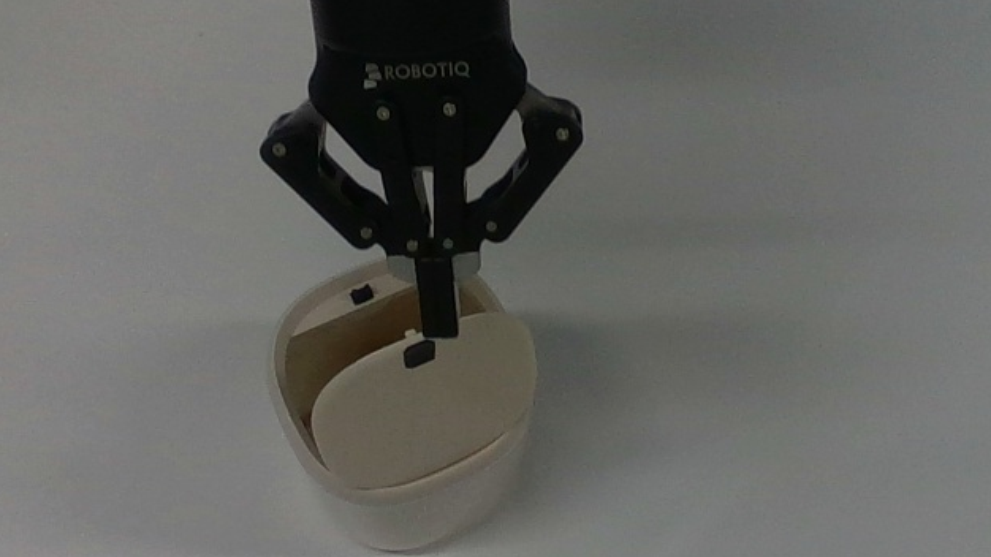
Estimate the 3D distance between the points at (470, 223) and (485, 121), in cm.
4.5
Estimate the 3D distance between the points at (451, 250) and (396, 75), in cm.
7.5
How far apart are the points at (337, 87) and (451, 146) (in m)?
0.049
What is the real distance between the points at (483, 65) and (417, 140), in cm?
4.0
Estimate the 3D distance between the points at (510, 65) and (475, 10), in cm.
3.3
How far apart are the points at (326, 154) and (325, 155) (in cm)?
0.1
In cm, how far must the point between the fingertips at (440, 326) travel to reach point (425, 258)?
3.8
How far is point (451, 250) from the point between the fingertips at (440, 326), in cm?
4.3
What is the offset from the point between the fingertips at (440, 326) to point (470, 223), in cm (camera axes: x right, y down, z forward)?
1.4, -4.2, -2.8
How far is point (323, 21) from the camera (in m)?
0.514
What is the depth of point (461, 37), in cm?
50.6
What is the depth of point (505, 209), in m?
0.556
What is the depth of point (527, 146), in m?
0.552
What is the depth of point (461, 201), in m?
0.551
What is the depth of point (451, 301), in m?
0.575
